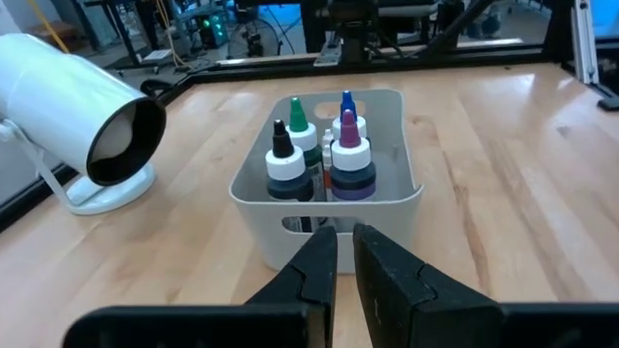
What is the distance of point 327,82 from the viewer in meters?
0.65

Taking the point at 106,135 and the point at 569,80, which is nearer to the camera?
the point at 106,135

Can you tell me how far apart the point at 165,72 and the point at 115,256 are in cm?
392.2

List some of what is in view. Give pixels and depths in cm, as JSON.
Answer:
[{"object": "tray", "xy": [390, 209], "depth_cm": 20.9}]

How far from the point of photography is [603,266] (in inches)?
9.60

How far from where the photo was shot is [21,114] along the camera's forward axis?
0.31 meters

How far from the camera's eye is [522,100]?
48.3 centimetres

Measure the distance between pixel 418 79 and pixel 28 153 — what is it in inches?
22.80

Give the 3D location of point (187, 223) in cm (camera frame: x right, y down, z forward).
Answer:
(-13.0, 5.3, 34.4)

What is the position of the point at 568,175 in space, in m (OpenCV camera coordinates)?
(0.271, 0.002, 0.333)

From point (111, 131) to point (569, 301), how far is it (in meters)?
0.43

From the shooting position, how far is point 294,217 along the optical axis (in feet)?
0.75

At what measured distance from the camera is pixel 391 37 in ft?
2.94

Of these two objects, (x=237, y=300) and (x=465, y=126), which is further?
(x=465, y=126)

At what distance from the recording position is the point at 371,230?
99 mm

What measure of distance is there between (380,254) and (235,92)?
2.095ft

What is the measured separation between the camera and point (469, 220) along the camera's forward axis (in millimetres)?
299

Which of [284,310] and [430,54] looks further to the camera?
[430,54]
